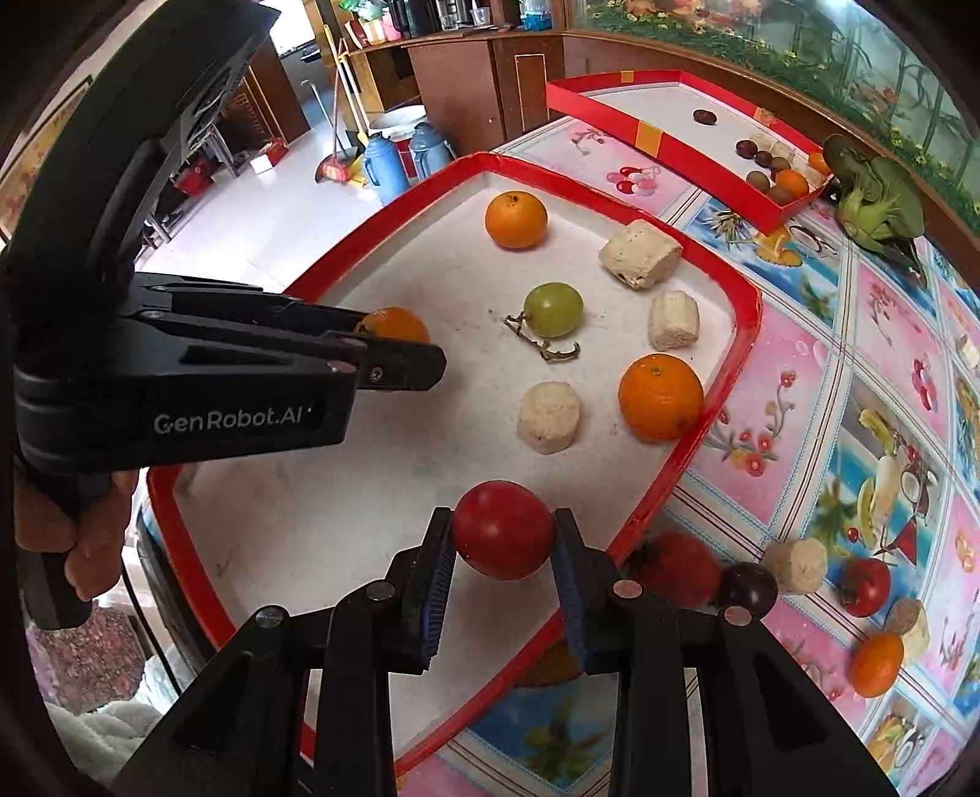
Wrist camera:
Seen from the camera, does reaching the red tomato @ [501, 526] from its left put the hand between the orange @ [661, 396] and the red tomato @ [501, 526]?
[A] no
[B] yes
[A] no
If the image is revealed gradually from the bottom up, which of the red tomato @ [501, 526] or the orange @ [661, 396] appears first?
[A] the orange
[B] the red tomato
[B] the red tomato
If you subtract the horizontal image position of the orange @ [661, 396] from that of the red tomato @ [501, 526], measured from the left edge, is the result positive?
[A] yes
[B] no
[B] no
